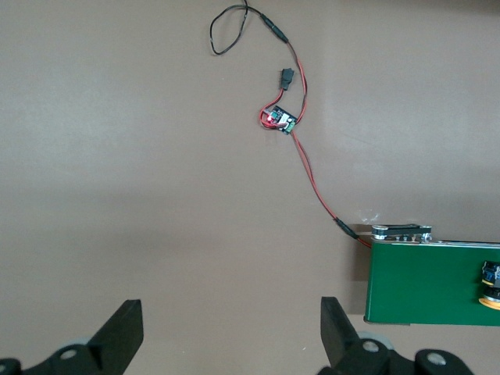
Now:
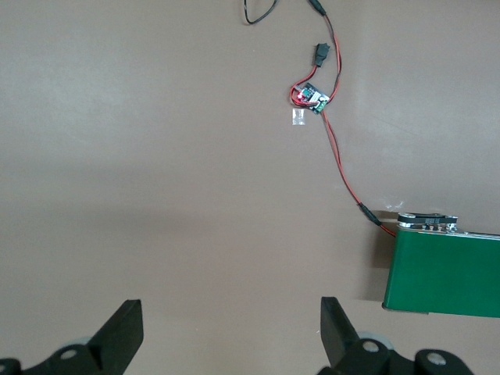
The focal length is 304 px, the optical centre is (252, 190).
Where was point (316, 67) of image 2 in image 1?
[283, 91]
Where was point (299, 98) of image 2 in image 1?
[269, 120]
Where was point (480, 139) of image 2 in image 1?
[447, 149]
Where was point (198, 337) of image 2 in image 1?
[185, 360]
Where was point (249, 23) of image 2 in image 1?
[217, 53]
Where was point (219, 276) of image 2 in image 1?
[203, 297]
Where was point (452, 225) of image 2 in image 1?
[427, 235]
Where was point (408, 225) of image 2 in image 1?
[381, 237]
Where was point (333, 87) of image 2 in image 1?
[300, 108]
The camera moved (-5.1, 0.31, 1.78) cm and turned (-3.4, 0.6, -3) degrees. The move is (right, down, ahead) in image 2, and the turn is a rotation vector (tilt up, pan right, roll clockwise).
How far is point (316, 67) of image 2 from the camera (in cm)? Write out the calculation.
Match in image 1: (283, 91)
Lens distortion: small
Without the rotation = (283, 91) rotated by (3.4, -0.6, 3) degrees = (286, 72)
Disparity in x = 286 − 316 = -30 px
Pixels from centre = 286 − 252 = 34 px
Depth = (focal length × move right − pixels from centre × move ahead) ÷ disparity = (304 × (-5.1) − 34 × 1.78) ÷ (-30) = (-1550.4 − 60.52) ÷ (-30) = -1610.92 ÷ (-30) = 53.7 cm
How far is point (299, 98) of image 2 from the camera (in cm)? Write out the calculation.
Match in image 1: (269, 120)
Lens distortion: small
Without the rotation = (269, 120) rotated by (3.4, -0.6, 3) degrees = (270, 102)
Disparity in x = 270 − 299 = -29 px
Pixels from centre = 270 − 252 = 18 px
Depth = (focal length × move right − pixels from centre × move ahead) ÷ disparity = (304 × (-5.1) − 18 × 1.78) ÷ (-29) = (-1550.4 − 32.04) ÷ (-29) = -1582.44 ÷ (-29) = 54.6 cm
